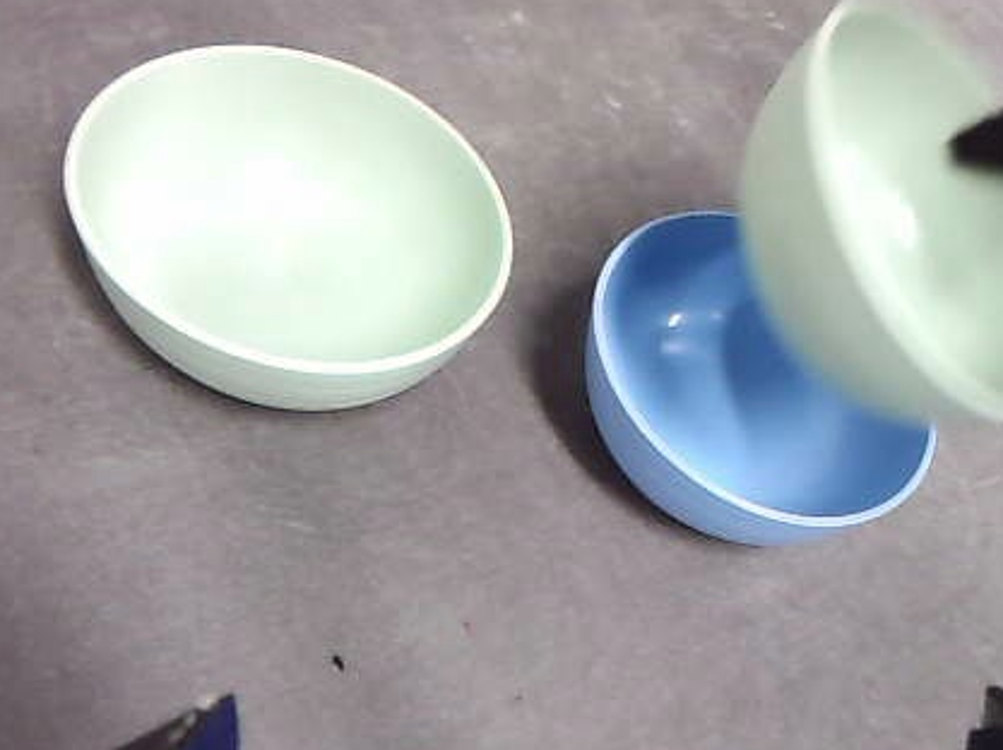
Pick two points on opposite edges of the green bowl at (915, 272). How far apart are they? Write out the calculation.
Physical size ≈ 12.2 cm
Opposite edges: (797, 54), (1002, 419)
Size in pixels = √((1002 - 797)² + (419 - 54)²) = 419 px
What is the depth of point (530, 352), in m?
0.427
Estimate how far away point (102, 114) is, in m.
0.335
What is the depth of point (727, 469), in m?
0.419
